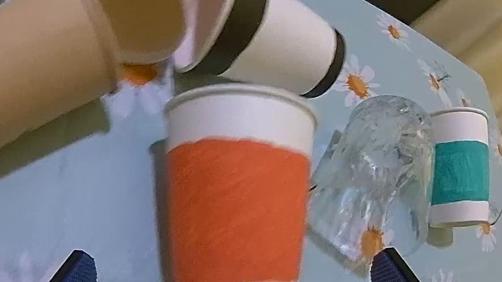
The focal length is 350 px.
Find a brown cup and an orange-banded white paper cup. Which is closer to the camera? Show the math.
Brown cup: pixel (42, 55), depth ≈ 11.3 cm
Orange-banded white paper cup: pixel (240, 142), depth ≈ 13.9 cm
Comparison: 11.3 < 13.9
Closer: brown cup
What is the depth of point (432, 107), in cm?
34.4
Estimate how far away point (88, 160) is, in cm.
16.7
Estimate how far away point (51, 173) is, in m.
0.156
